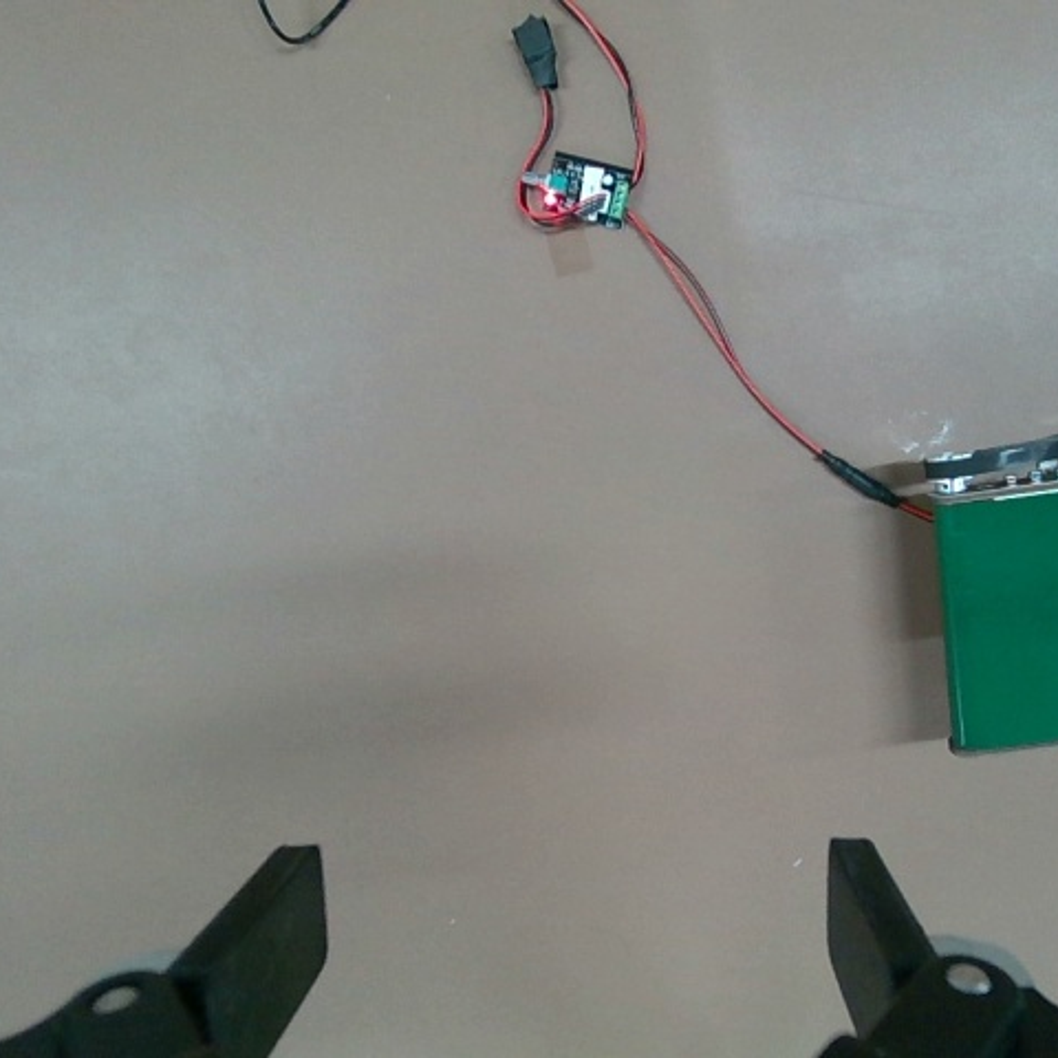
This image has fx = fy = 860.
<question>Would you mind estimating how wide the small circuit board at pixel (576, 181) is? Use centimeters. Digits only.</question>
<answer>3.4</answer>
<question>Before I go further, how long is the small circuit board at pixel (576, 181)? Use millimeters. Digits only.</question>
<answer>50</answer>
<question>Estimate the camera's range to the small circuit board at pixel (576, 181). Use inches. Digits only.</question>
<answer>20.0</answer>
